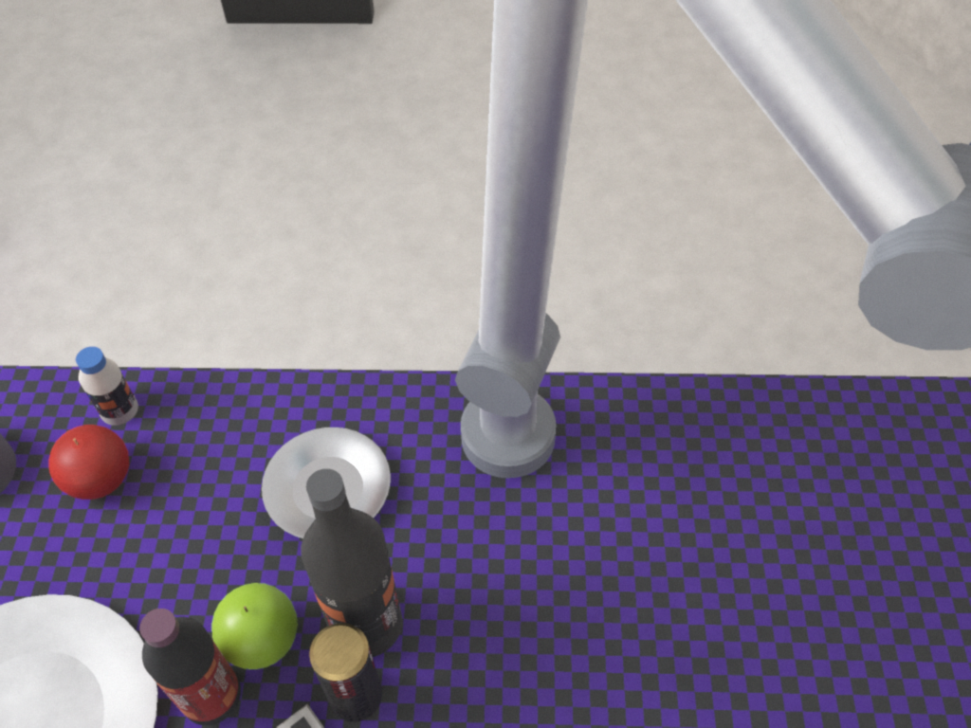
Q1. Estimate depth: the bottle @ 189,666.
A) 25.5 cm
B) 88.9 cm
C) 47.6 cm
D) 13.7 cm
A1. B)

Q2. Point 363,651 or point 723,579: which one is farther away from the camera?
A) point 363,651
B) point 723,579
A2. B)

Q3. Depth-wise, which is further back, point 888,481 or point 506,140?
A) point 888,481
B) point 506,140
A3. A)

Q4. Let me know the depth of point 453,397.
A) 122.1 cm
B) 46.2 cm
C) 75.1 cm
A4. A)

Q5. Identify whichever of point 863,369 and point 131,625 lies farther from the camera.
A) point 863,369
B) point 131,625
A5. A)

